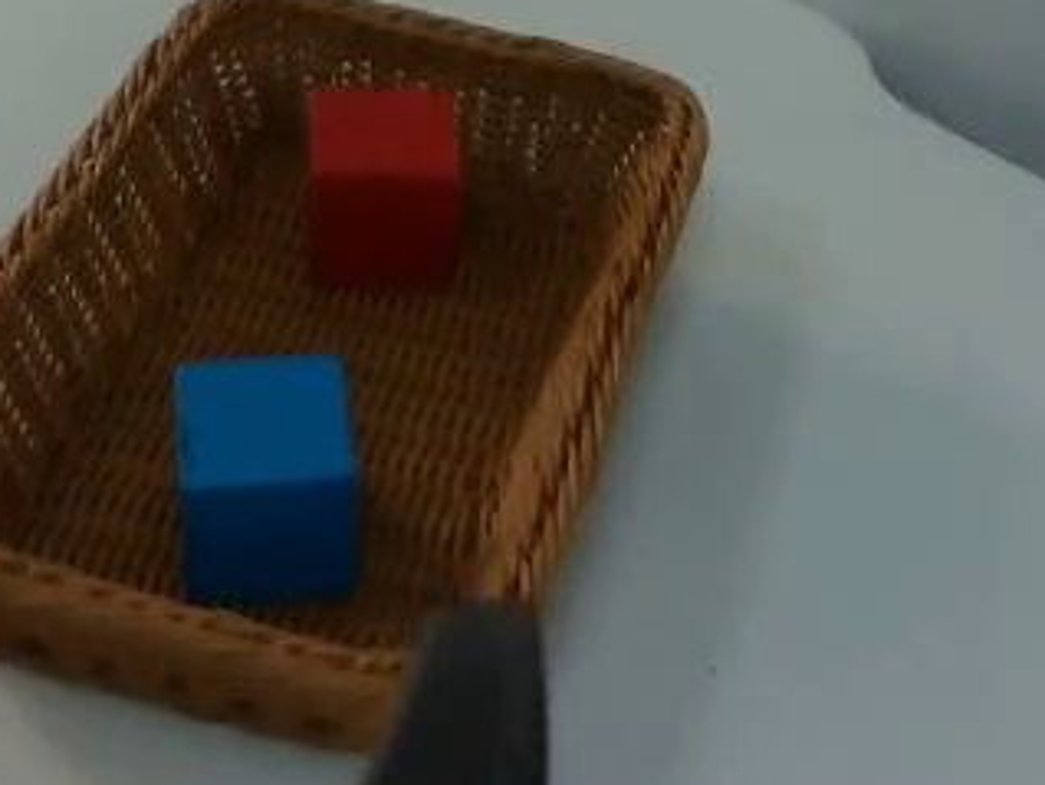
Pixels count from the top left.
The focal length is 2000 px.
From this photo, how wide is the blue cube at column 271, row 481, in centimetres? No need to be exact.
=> 5
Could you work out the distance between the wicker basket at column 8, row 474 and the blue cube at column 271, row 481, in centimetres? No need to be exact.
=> 10
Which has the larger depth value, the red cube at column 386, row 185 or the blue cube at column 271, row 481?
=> red cube
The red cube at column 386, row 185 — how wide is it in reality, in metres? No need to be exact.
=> 0.05
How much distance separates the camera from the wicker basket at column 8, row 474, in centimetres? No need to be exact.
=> 60
